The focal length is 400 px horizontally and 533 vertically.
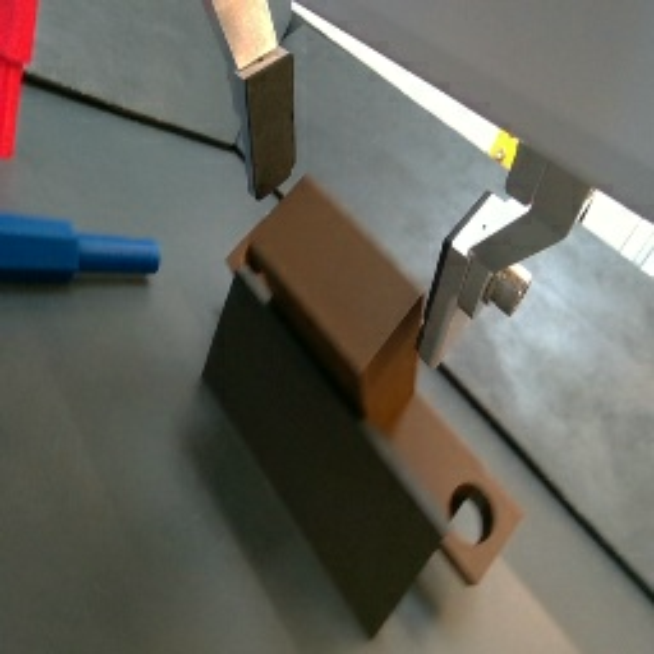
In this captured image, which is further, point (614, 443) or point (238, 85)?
point (614, 443)

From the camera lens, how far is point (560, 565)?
0.256 m

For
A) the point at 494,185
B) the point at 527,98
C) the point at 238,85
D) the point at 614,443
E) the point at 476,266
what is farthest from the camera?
the point at 494,185

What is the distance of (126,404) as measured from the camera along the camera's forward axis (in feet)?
0.543

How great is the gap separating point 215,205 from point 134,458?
241mm

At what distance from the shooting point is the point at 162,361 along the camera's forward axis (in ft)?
0.637

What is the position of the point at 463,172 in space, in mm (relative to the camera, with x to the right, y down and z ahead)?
(162, -133, 448)

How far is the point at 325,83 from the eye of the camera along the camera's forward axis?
52.9cm

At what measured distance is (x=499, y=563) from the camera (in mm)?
224

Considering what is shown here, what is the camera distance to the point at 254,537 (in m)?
0.155

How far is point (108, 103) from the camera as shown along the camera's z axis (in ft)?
1.222

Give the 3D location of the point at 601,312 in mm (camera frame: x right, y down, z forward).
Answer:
(263, -12, 369)

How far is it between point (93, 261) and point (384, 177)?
0.338 m

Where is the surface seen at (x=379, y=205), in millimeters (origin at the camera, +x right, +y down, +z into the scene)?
(67, -104, 445)

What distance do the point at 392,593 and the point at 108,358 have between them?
14.0 centimetres

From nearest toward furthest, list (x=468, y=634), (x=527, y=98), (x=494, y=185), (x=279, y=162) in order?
(x=527, y=98)
(x=279, y=162)
(x=468, y=634)
(x=494, y=185)

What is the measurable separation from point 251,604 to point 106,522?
0.173 feet

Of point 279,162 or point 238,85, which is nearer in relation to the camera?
point 238,85

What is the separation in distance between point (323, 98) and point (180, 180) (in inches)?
9.58

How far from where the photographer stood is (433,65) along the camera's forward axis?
6.9 centimetres

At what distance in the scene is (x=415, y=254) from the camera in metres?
0.416

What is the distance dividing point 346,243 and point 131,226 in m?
0.184

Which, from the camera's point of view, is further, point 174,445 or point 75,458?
point 174,445
